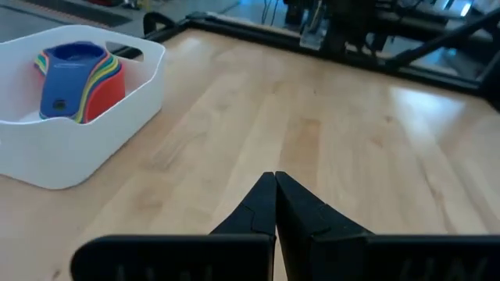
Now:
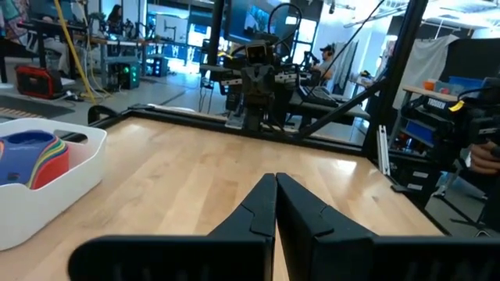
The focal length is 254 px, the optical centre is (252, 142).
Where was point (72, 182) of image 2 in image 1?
[129, 111]
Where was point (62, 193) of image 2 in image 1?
[119, 126]
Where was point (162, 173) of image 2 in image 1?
[229, 103]
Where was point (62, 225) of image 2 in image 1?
[122, 162]
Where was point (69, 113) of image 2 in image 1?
[127, 23]
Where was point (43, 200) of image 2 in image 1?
[98, 135]
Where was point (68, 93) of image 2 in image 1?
[125, 0]
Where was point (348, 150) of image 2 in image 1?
[458, 86]
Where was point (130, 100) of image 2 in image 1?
[188, 6]
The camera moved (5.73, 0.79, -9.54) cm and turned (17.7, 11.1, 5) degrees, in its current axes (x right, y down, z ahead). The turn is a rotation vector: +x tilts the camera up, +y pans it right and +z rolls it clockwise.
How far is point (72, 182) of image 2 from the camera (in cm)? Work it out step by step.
Same point in image 1: (129, 111)
Lens distortion: small
With the camera's turn undone = (129, 111) rotated by (-17.7, -11.1, -5) degrees = (59, 206)
Disparity in y = 206 − 182 = 24 px
Pixels from centre = 206 − 142 = 64 px
Depth = (focal length × move down − pixels from centre × move ahead) ÷ disparity = (254 × 0.79 − 64 × (-9.54)) ÷ 24 = (200.66 − (-610.56)) ÷ 24 = 811.22 ÷ 24 = 33.8 cm
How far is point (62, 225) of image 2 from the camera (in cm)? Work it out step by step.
Same point in image 1: (122, 162)
Lens distortion: small
With the camera's turn undone = (122, 162) rotated by (-17.7, -11.1, -5) degrees = (42, 272)
Disparity in y = 272 − 225 = 47 px
Pixels from centre = 272 − 142 = 130 px
Depth = (focal length × move down − pixels from centre × move ahead) ÷ disparity = (254 × 0.79 − 130 × (-9.54)) ÷ 47 = (200.66 − (-1240.2)) ÷ 47 = 1440.86 ÷ 47 = 30.7 cm
